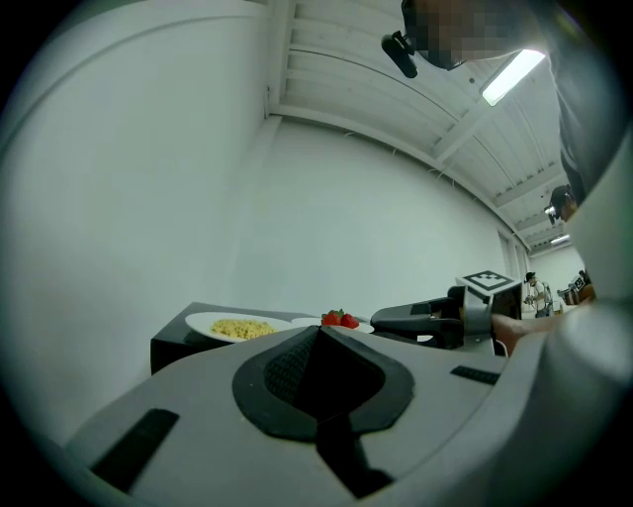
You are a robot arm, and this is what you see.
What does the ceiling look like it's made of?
The ceiling seems to be made of ridged metal panels.
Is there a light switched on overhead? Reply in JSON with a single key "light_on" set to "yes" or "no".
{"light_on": "yes"}
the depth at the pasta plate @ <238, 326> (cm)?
14.9 centimetres.
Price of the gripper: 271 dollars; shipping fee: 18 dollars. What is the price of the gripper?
271 dollars
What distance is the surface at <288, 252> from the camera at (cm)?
94.8 centimetres.
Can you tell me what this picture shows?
A wide-angle view from a gripper device shows plates holding small yellow pieces of food and strawberry-like red items on a dark surface, with people nearby in a white-walled room.
